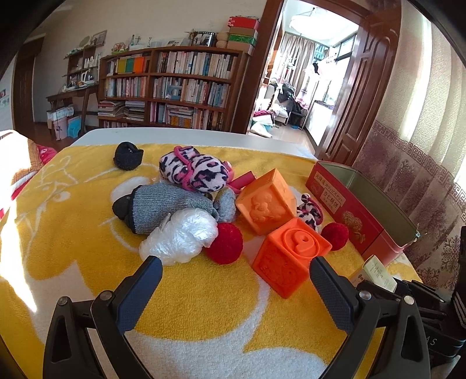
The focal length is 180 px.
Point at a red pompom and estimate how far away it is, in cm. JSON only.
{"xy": [225, 249], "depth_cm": 16.5}
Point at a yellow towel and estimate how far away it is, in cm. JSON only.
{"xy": [212, 320], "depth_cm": 13.1}
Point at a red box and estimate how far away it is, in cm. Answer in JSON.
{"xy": [381, 231], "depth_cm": 19.8}
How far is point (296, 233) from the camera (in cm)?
16.7
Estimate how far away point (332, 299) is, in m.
0.076
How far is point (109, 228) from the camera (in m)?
0.177
